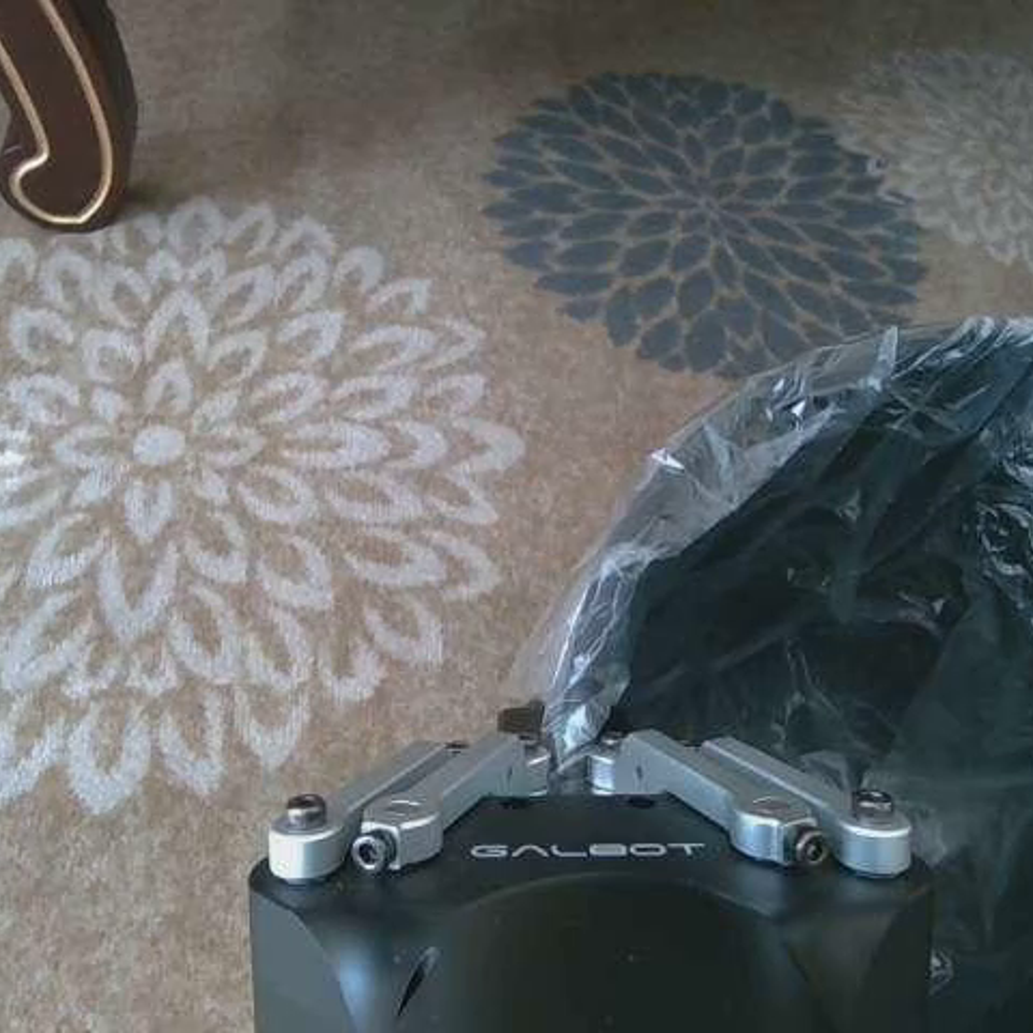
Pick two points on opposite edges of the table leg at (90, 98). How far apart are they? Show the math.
Real size ≈ 7.8 cm
Edges: (11, 118), (135, 88)
Size in pixels = √((135 - 11)² + (118 - 88)²) = 128 px
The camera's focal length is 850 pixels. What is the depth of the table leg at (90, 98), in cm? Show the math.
Distance = focal length · real size / size in pixels = 850 · 7.8 / 128 = 51.8 cm
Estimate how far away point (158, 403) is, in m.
0.545
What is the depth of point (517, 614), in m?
0.505
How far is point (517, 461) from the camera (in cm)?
55.8
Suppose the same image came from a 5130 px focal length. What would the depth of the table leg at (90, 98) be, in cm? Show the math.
Distance = focal length · real size / size in pixels = 5130 · 7.8 / 128 = 312.6 cm
